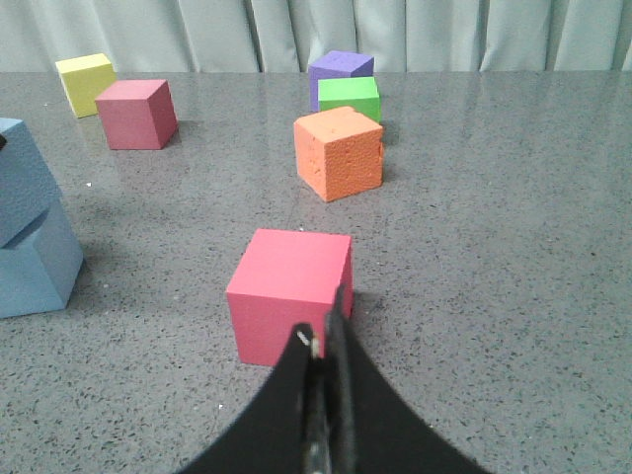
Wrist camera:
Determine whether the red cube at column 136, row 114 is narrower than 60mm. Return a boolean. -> false
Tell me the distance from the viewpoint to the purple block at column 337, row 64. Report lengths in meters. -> 0.580m
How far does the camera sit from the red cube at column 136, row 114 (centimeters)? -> 52.9cm
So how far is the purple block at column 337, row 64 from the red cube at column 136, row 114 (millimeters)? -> 236mm
